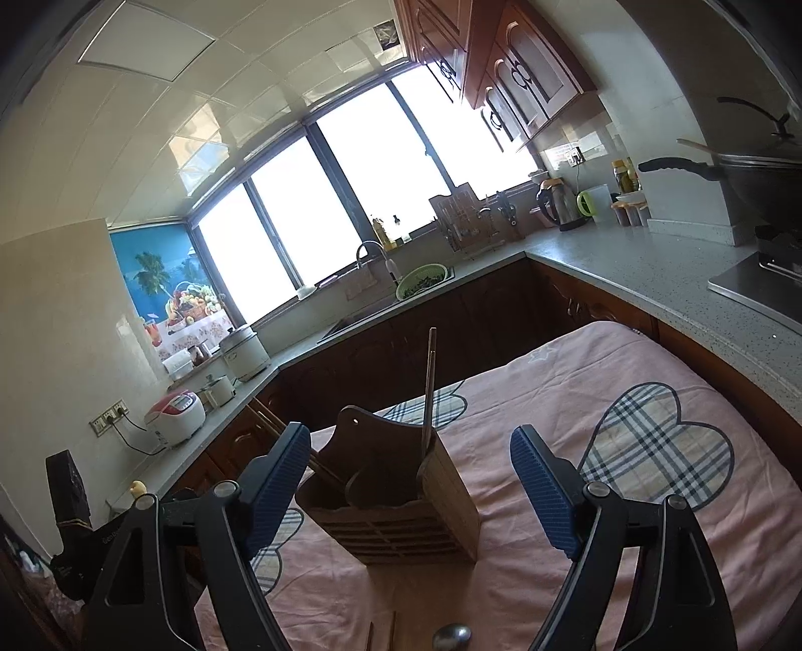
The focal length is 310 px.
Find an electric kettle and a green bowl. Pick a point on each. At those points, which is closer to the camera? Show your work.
Electric kettle: at (559, 205), depth ≈ 114.5 cm
Green bowl: at (421, 278), depth ≈ 165.0 cm
Compare the depths: 114.5 < 165.0
Closer: electric kettle
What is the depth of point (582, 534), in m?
0.06
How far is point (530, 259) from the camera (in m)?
1.15
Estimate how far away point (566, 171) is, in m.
1.33
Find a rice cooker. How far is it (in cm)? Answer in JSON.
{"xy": [175, 415], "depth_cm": 101.8}
